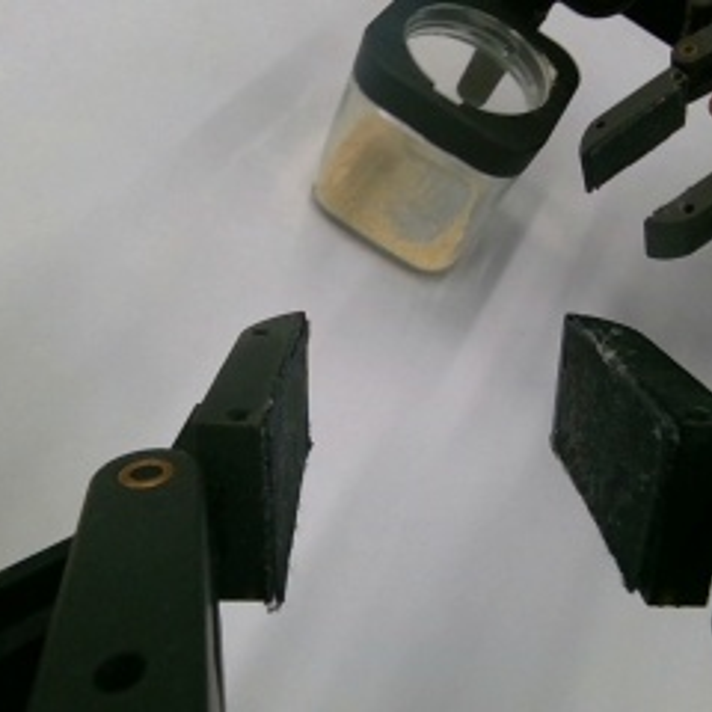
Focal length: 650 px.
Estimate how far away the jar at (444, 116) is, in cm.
22.0
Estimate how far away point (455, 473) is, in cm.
24.7
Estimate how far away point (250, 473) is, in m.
0.077
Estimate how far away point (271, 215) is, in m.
0.272
